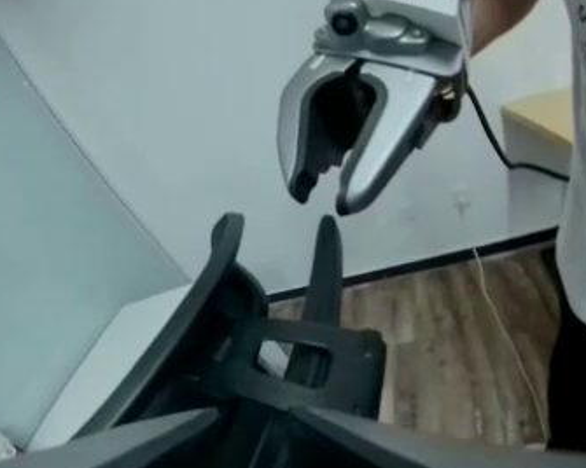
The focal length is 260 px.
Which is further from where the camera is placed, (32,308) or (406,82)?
(32,308)

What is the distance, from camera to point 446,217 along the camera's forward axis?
129.5 cm

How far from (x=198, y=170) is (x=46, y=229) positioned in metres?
0.78

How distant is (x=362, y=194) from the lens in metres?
0.15

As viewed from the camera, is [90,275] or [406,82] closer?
[406,82]

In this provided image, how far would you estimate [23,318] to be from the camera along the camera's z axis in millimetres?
605

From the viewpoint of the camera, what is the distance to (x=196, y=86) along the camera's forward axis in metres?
1.10

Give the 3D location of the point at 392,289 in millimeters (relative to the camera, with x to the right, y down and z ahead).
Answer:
(572, 298, 1474)

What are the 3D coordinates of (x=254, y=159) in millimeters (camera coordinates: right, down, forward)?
(-176, -358, 1257)

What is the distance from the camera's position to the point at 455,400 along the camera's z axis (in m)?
0.85

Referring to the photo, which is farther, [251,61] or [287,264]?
[287,264]

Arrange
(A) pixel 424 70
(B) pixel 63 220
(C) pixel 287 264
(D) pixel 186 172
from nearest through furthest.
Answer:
(A) pixel 424 70, (B) pixel 63 220, (D) pixel 186 172, (C) pixel 287 264

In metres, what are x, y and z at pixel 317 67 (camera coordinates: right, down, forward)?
(0.020, -0.115, 0.174)

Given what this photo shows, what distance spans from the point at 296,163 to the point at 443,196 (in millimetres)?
1309

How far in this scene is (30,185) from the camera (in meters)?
0.77

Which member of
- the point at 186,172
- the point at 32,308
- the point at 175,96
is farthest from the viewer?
the point at 186,172

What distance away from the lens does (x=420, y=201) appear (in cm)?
127.8

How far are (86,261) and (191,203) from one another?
0.65m

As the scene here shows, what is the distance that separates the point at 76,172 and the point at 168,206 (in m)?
0.55

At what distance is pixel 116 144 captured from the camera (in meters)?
1.26

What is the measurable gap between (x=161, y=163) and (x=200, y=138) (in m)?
0.27

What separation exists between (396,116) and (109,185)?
4.602 ft

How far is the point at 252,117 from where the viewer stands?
1.16 metres
